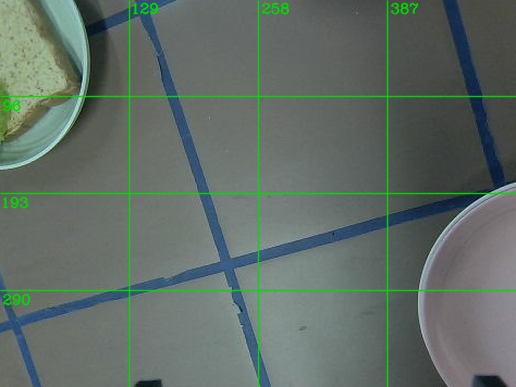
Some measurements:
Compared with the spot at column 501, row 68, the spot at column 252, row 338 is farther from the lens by 75 mm.
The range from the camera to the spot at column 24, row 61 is 462 mm.
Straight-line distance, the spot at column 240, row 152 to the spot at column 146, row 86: 106 mm.
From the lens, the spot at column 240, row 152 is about 447 mm away.
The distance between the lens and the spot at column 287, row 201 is 442 mm.
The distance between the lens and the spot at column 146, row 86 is 462 mm.
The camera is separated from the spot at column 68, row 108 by 475 mm.
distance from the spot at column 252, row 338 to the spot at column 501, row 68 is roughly 312 mm
